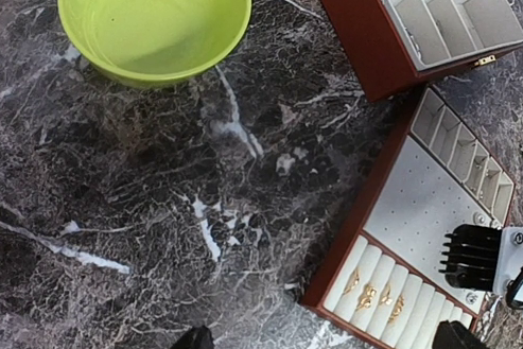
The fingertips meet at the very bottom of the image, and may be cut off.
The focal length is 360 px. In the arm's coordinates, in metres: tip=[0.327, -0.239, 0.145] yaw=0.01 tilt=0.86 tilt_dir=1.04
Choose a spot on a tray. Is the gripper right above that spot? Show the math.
Tray: at (412, 215)
Going straight down, the gripper lands at: (213, 297)
Gap right in the image ≈ 0.140 m
Gap up in the image ≈ 0.054 m
Image right, in the arm's axes = (cos(yaw), sin(yaw)) = (cos(0.01), sin(0.01)) = (1.000, 0.010)
Image up, in the arm's axes = (-sin(yaw), cos(yaw)) = (-0.010, 1.000)
Move = gap right × image right + gap up × image up = 0.140 × (1.000, 0.010) + 0.054 × (-0.010, 1.000) = (0.139, 0.055) m
Goal = tip + move = (0.327, -0.239) + (0.139, 0.055) = (0.466, -0.184) m
Distance to move = √(0.139² + 0.055²) = 0.149 m
Lined up (within 0.02 m)? 0.149 ≥ 0.02, so no
